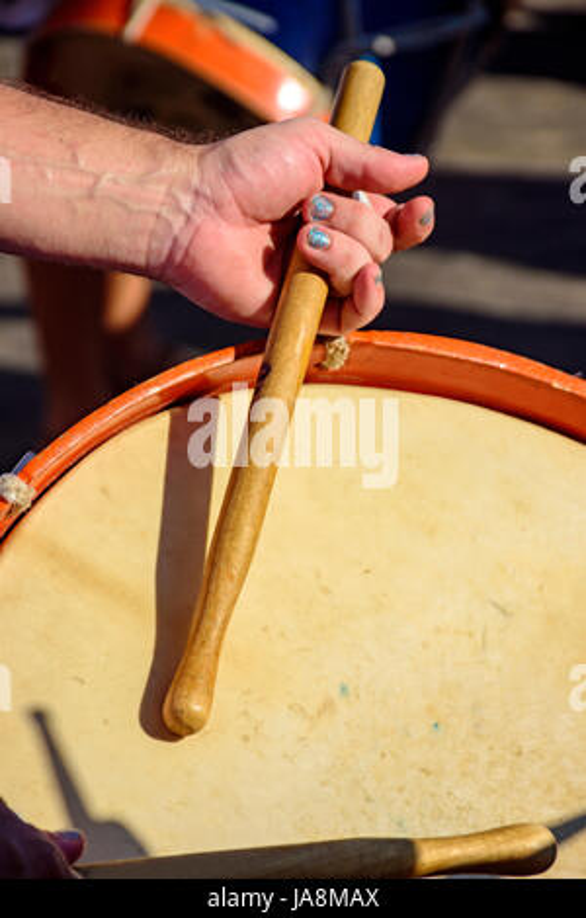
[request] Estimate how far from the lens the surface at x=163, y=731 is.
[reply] 28 inches
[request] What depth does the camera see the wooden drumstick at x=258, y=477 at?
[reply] 29 inches
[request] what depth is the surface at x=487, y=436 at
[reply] 31 inches
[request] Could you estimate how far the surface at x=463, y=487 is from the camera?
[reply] 30 inches
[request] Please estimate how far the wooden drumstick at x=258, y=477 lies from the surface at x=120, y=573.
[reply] 3 inches
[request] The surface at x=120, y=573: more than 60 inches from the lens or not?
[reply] No
